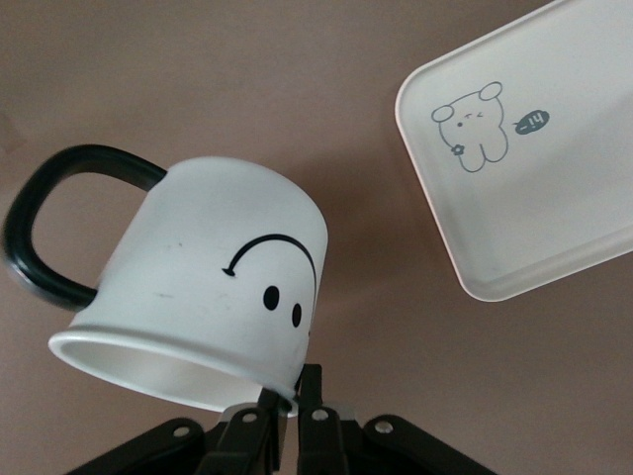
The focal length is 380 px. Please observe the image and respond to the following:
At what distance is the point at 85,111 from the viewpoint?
324 mm

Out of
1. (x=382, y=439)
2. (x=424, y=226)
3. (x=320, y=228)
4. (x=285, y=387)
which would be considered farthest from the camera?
(x=424, y=226)

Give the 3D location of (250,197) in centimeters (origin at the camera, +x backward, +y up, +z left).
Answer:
(-14.1, 1.6, 2.5)

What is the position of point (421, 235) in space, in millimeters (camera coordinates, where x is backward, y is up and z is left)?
(-349, 6, -93)

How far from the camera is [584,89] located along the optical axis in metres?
0.306

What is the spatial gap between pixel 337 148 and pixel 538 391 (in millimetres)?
324

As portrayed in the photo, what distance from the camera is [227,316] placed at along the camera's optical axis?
0.116m

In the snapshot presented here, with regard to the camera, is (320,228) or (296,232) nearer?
(296,232)

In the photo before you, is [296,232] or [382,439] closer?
[382,439]

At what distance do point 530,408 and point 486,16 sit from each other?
14.94 inches

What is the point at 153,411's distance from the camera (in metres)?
0.418

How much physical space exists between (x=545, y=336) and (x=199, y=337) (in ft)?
1.238

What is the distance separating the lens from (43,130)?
0.330 meters

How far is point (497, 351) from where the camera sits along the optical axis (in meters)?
0.383

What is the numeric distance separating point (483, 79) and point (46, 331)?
0.476m

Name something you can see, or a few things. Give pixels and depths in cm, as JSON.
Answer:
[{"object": "tilted white cup", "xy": [213, 287], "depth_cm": 11.8}]

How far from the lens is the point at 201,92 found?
0.317 metres

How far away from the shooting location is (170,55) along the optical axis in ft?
1.013
